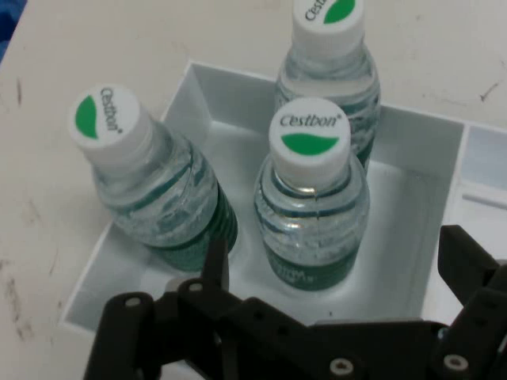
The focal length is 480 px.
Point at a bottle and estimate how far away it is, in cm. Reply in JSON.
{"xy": [312, 193], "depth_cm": 20.6}
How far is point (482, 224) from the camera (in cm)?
34.2
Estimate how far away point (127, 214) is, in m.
0.232
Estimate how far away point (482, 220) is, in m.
0.343
